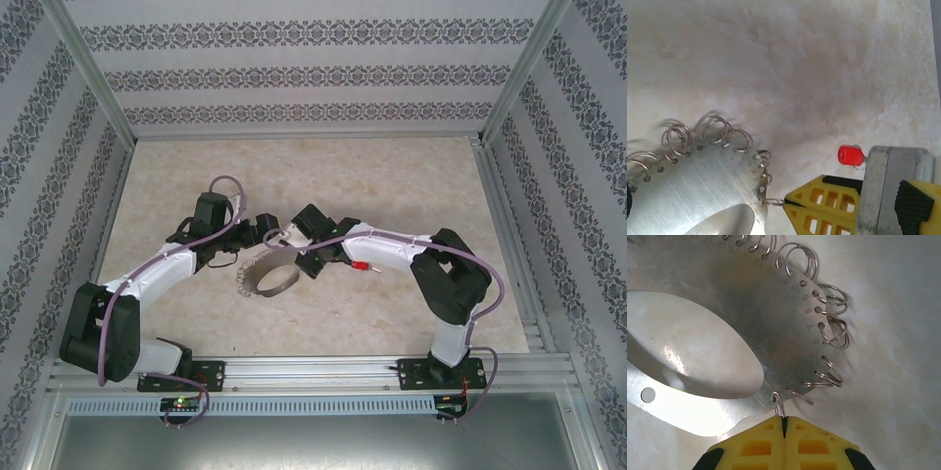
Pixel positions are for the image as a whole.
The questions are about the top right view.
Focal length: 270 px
1. Is the red key @ column 848, row 155 sitting left or right of the fingertips? Tell me briefly.
From what I can see, right.
2. Tell me the along-axis distance from the gripper's tips to the red key @ column 848, row 155. Tell me briefly.
7.7in in the pointing direction.
